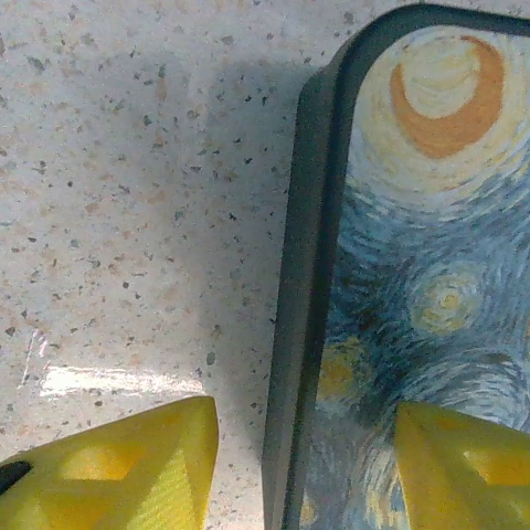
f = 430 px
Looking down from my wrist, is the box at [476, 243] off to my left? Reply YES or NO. NO.
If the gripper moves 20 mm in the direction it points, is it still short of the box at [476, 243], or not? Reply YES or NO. NO.
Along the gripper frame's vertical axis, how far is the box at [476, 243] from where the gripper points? 39 mm up.
